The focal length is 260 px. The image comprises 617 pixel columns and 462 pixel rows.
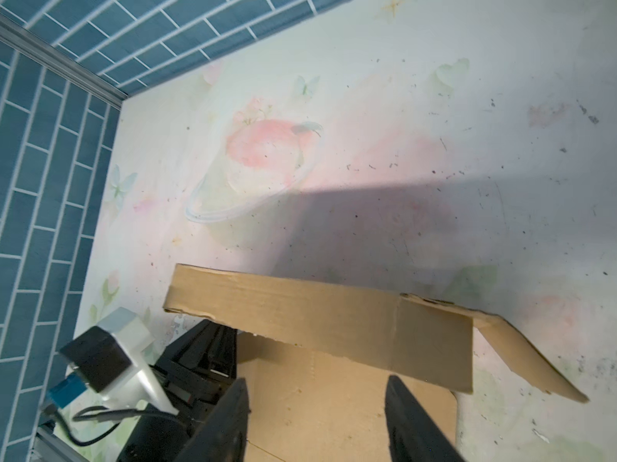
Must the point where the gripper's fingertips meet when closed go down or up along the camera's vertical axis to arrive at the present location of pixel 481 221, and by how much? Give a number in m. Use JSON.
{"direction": "up", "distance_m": 0.063}

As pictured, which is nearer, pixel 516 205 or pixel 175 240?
pixel 516 205

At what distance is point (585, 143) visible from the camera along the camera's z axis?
23.2cm

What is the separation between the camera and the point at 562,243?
0.224 metres

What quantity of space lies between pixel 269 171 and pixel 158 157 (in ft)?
0.969

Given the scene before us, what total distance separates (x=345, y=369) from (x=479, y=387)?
0.127 metres

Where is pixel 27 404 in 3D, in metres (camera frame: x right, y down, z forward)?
(-0.583, 0.336, 0.535)

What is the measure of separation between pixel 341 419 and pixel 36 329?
2.211 feet

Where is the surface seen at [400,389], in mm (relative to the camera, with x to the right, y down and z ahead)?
(30, 49, 83)

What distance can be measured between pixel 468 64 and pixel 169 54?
1.877 feet

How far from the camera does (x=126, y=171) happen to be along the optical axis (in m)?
0.594

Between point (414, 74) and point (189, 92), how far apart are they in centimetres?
43.5

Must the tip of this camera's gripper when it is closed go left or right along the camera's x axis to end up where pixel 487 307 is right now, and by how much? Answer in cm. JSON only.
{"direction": "right", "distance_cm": 16.7}

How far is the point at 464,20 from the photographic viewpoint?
30.9cm

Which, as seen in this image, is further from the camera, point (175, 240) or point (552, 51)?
point (175, 240)

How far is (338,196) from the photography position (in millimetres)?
335

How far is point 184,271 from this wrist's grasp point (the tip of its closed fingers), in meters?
0.178

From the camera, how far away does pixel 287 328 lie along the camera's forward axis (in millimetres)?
162

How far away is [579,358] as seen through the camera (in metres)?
0.202

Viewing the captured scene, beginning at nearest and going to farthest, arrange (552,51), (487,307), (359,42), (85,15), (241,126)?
(487,307) → (552,51) → (359,42) → (241,126) → (85,15)

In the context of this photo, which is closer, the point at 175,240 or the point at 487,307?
the point at 487,307

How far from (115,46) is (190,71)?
0.504 feet

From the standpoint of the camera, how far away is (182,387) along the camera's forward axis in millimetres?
228

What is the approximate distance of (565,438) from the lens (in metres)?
0.195

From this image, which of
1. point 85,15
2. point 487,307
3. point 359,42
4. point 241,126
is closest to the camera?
point 487,307

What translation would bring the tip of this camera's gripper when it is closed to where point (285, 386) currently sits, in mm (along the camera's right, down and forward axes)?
(-29, 124, 219)

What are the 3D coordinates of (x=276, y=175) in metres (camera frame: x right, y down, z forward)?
(-0.047, -0.076, 0.391)
